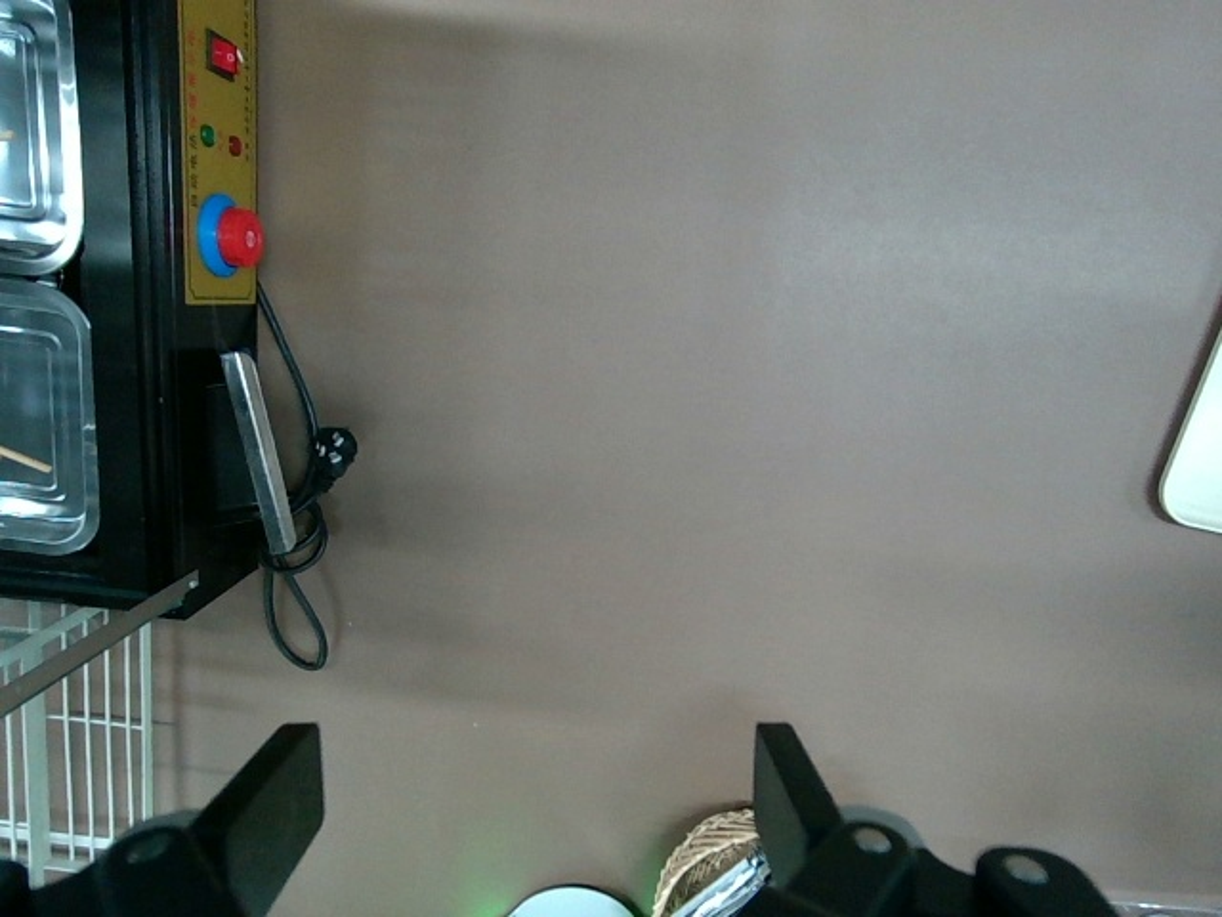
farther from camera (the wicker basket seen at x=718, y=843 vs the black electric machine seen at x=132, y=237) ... the wicker basket
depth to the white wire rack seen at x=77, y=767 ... 699 millimeters
